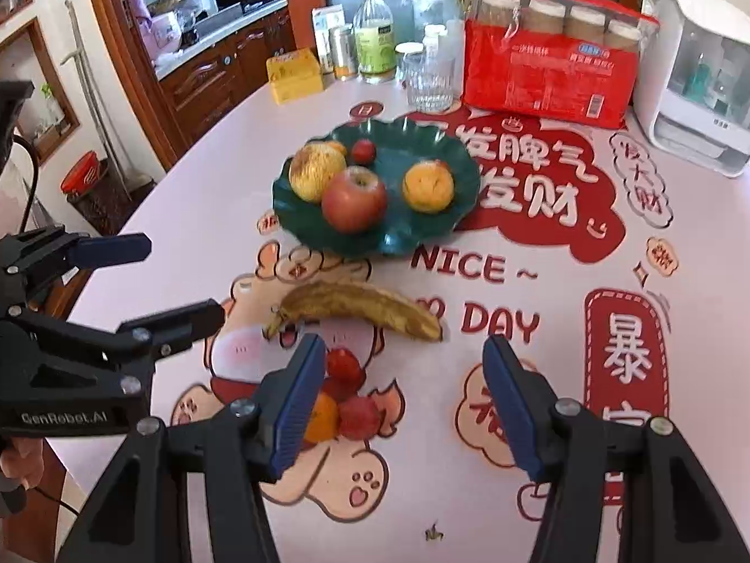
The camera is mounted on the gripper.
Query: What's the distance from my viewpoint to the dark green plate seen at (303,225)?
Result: ~0.352 m
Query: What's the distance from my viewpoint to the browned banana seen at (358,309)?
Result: ~0.275 m
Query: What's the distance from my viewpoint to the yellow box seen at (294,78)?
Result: ~0.557 m
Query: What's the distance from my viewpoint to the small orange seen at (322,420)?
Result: ~0.215 m
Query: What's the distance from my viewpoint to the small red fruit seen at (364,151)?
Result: ~0.403 m
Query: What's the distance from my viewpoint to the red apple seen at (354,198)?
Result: ~0.317 m
